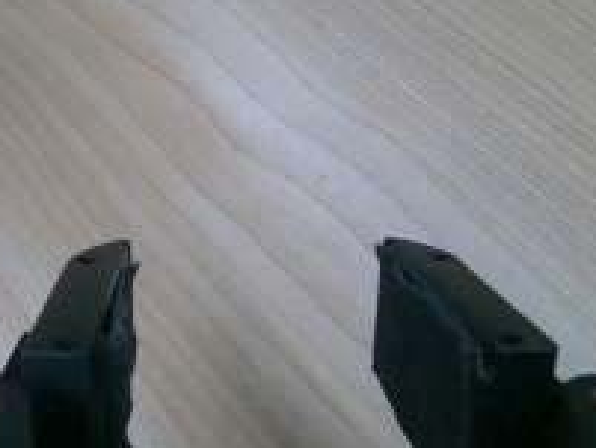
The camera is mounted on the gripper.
the depth at the spot at x=318, y=434?
143 millimeters.
Depth estimate for the spot at x=324, y=238, please.
Looks like 164 millimeters.
From where this photo was taken, how far away is the spot at x=146, y=301?
Close to 155 millimeters.
Am I right that the spot at x=105, y=57 is closer to the camera than the spot at x=366, y=357, or not? Yes or no?
no
What's the distance between the spot at x=573, y=194 and the spot at x=146, y=301?
It's about 109 millimeters.
What depth does the camera see the spot at x=514, y=48 at?
The spot at x=514, y=48 sits about 190 millimeters away.
Let me know the depth of the spot at x=573, y=194.
Estimated at 171 millimeters.
